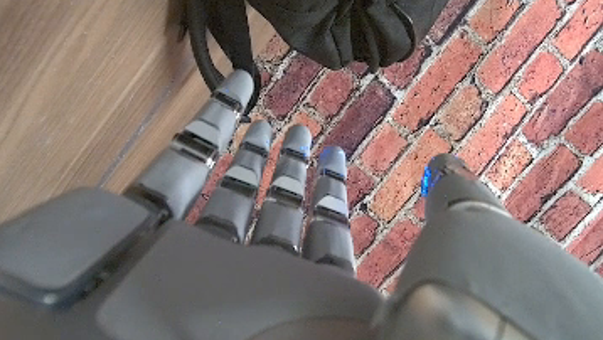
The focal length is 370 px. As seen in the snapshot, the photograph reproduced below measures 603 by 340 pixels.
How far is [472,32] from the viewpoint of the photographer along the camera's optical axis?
2.157 ft

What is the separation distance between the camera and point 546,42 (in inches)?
25.79

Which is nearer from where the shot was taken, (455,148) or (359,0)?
(359,0)

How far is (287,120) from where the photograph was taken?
2.376ft

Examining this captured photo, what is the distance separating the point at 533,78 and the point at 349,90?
333mm

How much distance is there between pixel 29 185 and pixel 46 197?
0.150ft

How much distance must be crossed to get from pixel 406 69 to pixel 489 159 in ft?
0.725

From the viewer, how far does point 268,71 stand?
0.712 metres

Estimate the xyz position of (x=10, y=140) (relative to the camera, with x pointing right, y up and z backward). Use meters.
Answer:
(-0.212, 0.020, -0.278)

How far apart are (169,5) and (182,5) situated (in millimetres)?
23

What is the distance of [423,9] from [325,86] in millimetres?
372

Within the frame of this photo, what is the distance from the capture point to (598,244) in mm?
697

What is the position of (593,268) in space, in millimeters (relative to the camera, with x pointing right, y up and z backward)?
(561, -174, -709)

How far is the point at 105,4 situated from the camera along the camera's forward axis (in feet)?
0.855

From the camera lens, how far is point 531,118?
0.682 meters

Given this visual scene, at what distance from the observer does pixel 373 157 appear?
718 millimetres

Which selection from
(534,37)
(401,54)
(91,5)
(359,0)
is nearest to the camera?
(91,5)

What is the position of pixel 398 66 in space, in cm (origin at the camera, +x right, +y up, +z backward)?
(18.0, 17.8, -68.3)

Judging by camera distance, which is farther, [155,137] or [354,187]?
[354,187]

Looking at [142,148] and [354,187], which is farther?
[354,187]

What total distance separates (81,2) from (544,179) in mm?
766

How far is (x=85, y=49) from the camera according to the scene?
0.276 m

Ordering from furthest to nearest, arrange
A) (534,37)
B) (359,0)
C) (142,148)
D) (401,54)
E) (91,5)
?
(534,37) → (142,148) → (401,54) → (359,0) → (91,5)
